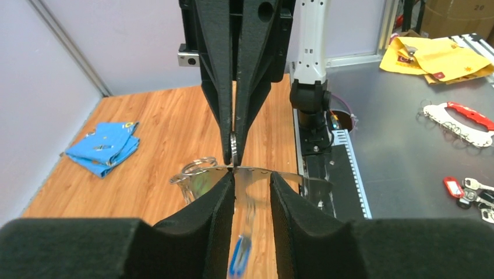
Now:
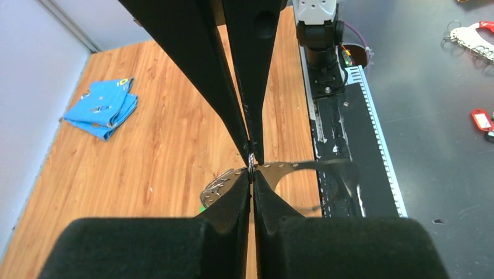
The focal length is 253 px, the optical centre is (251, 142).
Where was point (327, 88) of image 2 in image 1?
[316, 146]
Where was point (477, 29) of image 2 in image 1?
[445, 108]
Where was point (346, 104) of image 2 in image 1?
[332, 163]
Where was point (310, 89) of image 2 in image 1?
[300, 147]
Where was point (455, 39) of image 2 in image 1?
[428, 115]
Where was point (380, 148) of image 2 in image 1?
[362, 206]
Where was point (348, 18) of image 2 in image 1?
[336, 89]
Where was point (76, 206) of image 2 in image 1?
hidden
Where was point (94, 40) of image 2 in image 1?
[108, 86]
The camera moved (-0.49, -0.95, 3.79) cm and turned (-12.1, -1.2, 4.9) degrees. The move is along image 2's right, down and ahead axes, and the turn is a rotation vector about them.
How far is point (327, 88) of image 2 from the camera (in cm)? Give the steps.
Match in image 1: (316, 146)
Lens distortion: small
Corrected for the turn = (316, 146) rotated by (12.1, 1.2, -4.9) degrees = (321, 86)
Parallax in x = 321 - 327 = -6 px, too small to triangulate
Estimated depth ≈ 54.1 cm
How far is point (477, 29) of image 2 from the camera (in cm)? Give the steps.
Match in image 1: (445, 108)
Lens distortion: small
Corrected for the turn = (445, 108) rotated by (12.1, 1.2, -4.9) degrees = (460, 32)
Parallax in x = 460 - 477 = -17 px
Pixels from centre = 460 - 251 = 209 px
Depth = (focal length · move right - pixels from centre · move ahead) / parallax = (253 · (-0.49) - 209 · 3.79) / (-17) = (-123.97 - 792.11) / (-17) = -916.08 / (-17) = 53.9 cm
